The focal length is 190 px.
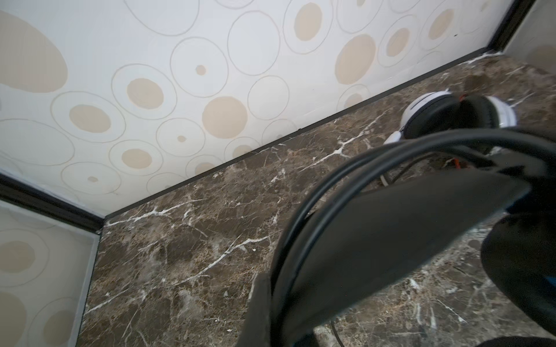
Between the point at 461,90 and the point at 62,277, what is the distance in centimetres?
100.1

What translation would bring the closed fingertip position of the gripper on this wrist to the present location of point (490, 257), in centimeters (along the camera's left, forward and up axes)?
(-12.6, 1.9, 0.5)

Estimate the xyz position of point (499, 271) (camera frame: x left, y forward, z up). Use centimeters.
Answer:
(-13.0, 11.3, -5.3)

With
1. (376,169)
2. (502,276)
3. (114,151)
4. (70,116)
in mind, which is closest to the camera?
(376,169)

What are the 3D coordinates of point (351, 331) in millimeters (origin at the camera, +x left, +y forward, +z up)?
(-109, 279, -213)

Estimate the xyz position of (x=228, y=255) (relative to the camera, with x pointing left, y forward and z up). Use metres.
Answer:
(0.092, 0.380, -0.150)

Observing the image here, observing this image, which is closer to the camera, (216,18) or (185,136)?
(216,18)

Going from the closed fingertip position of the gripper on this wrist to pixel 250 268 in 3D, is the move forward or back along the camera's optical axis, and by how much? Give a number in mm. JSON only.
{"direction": "forward", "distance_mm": 263}

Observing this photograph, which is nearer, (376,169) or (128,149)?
(376,169)

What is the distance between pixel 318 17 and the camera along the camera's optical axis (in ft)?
1.222

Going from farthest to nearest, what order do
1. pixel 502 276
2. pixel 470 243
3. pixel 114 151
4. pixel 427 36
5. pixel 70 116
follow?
pixel 427 36, pixel 114 151, pixel 70 116, pixel 470 243, pixel 502 276

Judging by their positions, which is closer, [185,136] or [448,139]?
[448,139]

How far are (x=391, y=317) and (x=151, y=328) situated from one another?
0.328 feet

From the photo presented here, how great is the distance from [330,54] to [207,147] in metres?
0.355

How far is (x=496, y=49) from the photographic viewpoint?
53.9 centimetres

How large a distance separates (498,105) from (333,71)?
29.6cm

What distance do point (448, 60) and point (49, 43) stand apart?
0.864m

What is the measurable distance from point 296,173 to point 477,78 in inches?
19.51

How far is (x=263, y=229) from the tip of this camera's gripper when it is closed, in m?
0.303

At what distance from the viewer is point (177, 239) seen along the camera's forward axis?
425 mm

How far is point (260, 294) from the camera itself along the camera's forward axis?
76mm

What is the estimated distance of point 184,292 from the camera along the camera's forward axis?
361mm

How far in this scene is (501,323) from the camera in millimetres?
251

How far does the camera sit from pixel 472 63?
50.3 cm

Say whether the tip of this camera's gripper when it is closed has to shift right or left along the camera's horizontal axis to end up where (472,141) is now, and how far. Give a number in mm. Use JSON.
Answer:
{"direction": "right", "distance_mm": 80}

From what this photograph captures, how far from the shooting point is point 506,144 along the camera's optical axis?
76mm

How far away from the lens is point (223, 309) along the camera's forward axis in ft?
1.088
